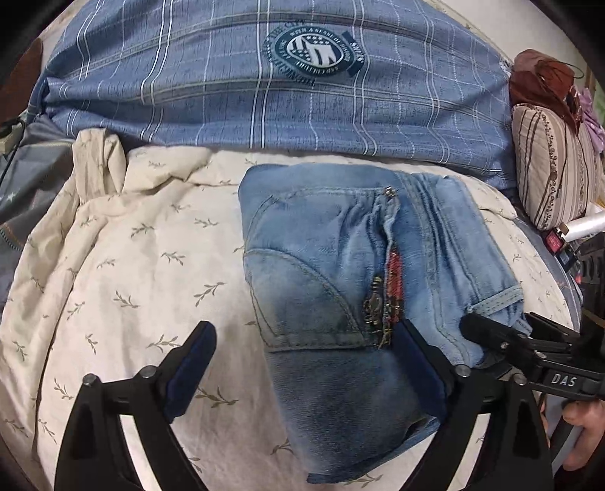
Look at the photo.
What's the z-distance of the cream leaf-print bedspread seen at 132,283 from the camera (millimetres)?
152 millimetres
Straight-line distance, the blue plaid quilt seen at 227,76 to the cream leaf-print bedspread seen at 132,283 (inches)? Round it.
11 inches
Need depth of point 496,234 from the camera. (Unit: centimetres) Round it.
26 centimetres
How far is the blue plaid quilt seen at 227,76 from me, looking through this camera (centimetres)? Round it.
22 centimetres
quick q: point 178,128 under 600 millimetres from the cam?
yes
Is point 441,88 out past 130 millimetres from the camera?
yes
